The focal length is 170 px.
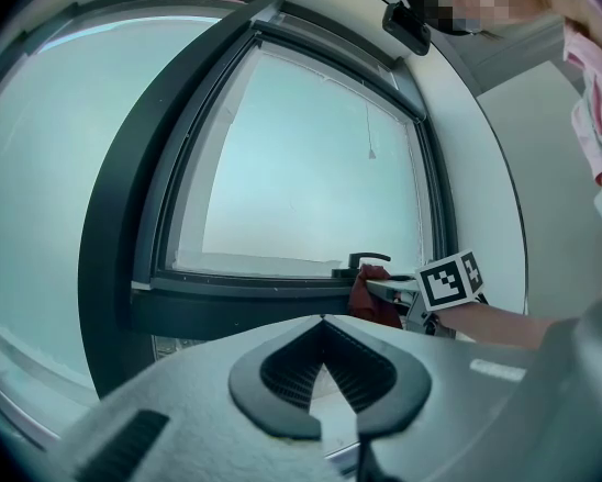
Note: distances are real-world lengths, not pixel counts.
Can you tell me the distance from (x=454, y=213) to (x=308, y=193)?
0.600 metres

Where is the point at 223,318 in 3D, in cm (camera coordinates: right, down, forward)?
(-12.5, 12.4, 24.4)

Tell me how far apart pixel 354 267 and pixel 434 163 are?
2.035 ft

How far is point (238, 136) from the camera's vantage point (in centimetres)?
35.2

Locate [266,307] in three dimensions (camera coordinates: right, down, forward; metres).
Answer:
(-0.059, 0.113, 0.269)

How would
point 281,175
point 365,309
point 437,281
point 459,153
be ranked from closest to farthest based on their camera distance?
point 437,281, point 365,309, point 281,175, point 459,153

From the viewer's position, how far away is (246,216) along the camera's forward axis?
34.3 cm

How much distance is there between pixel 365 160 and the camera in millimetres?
489

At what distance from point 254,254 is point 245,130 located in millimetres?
304

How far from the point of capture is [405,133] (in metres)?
0.627

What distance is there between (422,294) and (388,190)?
433 millimetres

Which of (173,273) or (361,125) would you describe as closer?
(173,273)

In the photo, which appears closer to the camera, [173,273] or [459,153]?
[173,273]

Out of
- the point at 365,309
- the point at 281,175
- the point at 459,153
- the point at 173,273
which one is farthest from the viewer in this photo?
the point at 459,153

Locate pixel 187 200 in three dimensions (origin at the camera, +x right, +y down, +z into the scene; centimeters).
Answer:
(-23.1, -8.0, 30.1)

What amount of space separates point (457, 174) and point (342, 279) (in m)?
0.694

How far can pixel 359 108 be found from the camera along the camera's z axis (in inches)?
20.63

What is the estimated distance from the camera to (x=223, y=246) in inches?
12.64

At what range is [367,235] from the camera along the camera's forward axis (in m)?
0.453

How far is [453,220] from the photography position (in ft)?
1.621

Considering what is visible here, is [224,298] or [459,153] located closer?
[224,298]

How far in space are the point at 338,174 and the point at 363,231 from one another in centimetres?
17.8

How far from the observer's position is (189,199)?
0.303 m
